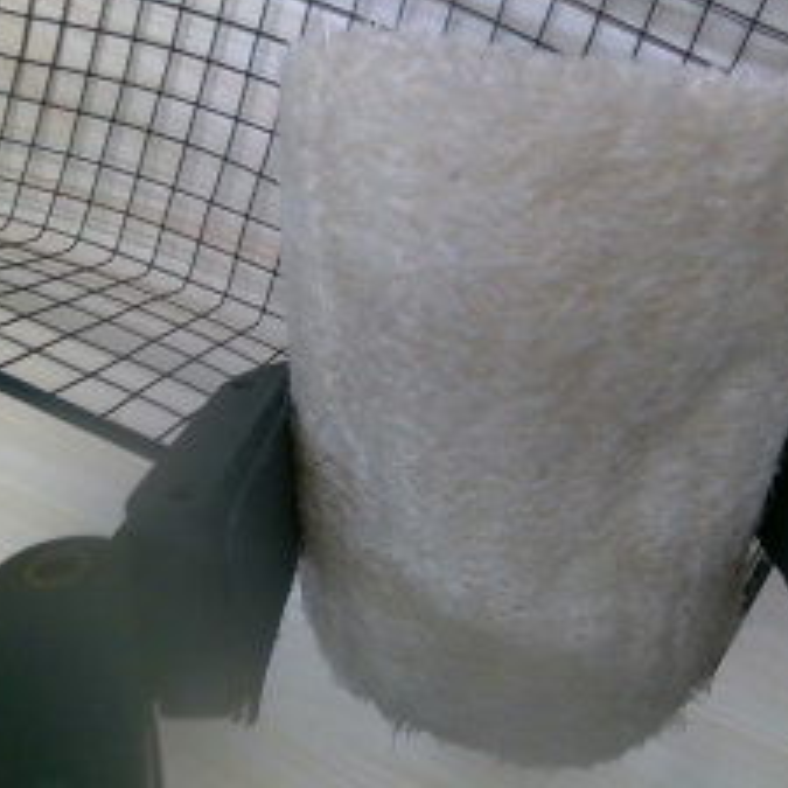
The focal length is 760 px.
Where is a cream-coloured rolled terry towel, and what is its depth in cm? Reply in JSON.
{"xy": [544, 404], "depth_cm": 6.0}
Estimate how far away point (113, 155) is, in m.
0.234
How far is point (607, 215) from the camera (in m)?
0.054
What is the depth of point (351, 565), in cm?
7.4
